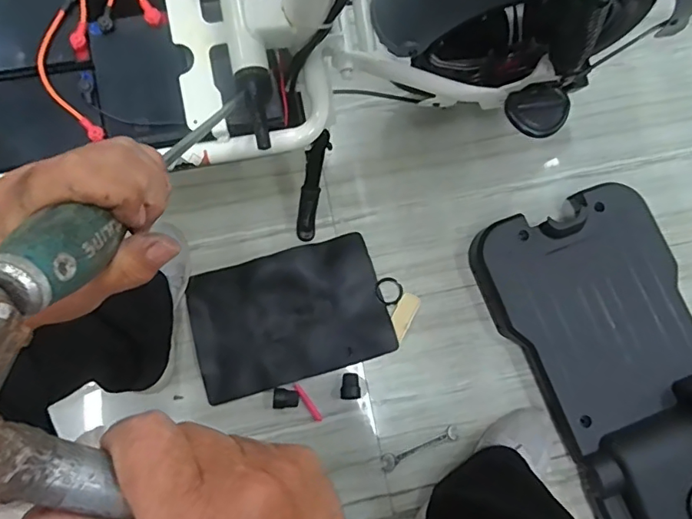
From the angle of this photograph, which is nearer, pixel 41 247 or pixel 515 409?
pixel 41 247

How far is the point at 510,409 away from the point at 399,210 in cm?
34.8

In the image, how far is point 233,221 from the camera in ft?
2.66

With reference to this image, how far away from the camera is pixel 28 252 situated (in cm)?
18.7

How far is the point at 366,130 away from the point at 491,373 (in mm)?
439

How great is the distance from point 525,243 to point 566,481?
353 mm

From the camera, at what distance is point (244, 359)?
0.76 meters

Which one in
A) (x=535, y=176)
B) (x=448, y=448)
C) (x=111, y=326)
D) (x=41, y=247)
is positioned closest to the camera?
(x=41, y=247)

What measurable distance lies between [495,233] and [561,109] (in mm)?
194

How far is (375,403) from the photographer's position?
75.1cm

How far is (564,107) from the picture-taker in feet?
2.25

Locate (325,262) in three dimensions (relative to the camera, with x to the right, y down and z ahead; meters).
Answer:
(-0.033, 0.005, 0.788)

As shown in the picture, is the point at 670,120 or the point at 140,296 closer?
the point at 140,296

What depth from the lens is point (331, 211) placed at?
81.3cm

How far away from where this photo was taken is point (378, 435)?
2.430 ft

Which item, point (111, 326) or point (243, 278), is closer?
point (111, 326)

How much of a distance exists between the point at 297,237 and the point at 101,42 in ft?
1.21

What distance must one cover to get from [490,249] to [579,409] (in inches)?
10.29

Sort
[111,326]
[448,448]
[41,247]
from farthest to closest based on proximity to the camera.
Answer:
[448,448] > [111,326] > [41,247]

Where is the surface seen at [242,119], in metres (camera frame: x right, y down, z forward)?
(-0.117, -0.159, 0.570)

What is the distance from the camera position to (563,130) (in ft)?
2.84

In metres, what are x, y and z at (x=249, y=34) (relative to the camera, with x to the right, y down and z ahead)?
(-0.104, -0.242, 0.540)

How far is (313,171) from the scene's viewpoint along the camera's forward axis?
0.75 meters
